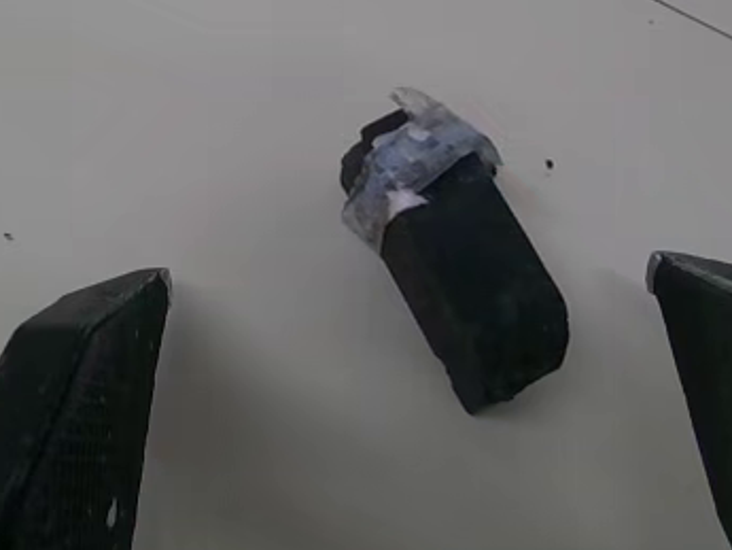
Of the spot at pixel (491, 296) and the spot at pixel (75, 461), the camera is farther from the spot at pixel (491, 296).
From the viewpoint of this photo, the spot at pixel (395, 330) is twelve centimetres away.
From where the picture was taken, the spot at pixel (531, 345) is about eleven centimetres away.
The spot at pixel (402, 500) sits eleven centimetres from the camera.
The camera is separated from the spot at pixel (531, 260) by eleven centimetres.
